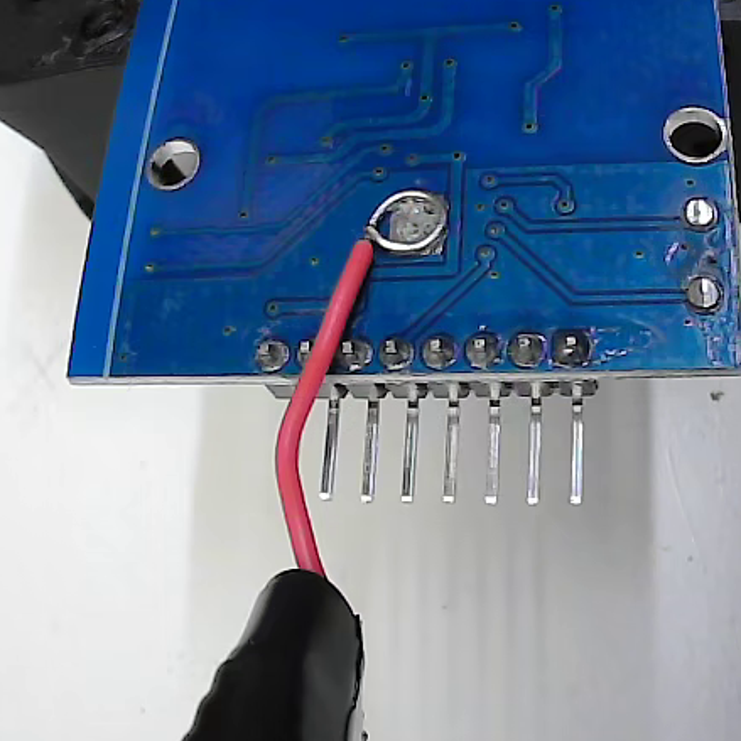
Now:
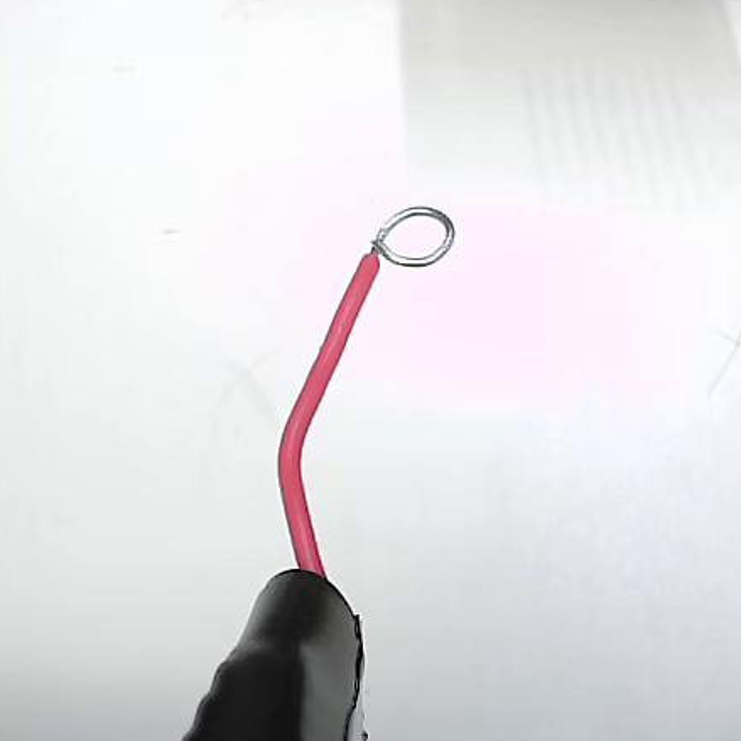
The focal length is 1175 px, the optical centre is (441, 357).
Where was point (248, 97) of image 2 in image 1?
[20, 532]
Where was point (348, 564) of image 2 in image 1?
out of view
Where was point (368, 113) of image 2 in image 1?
[142, 578]
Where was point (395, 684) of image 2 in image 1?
out of view
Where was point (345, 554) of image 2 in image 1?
out of view
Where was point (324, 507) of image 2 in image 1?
out of view
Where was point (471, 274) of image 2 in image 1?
out of view
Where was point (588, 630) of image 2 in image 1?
out of view
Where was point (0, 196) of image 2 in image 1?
out of view
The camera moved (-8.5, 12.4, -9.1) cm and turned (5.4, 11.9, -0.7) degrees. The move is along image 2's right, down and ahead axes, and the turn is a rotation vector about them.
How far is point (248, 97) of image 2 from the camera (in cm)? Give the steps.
In image 1: (20, 532)
Lens distortion: too large to triangulate
Depth by eye ≈ 29.2 cm
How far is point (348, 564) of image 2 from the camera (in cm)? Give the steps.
In image 1: out of view, so can't triangulate
Depth by eye ≈ 23.8 cm
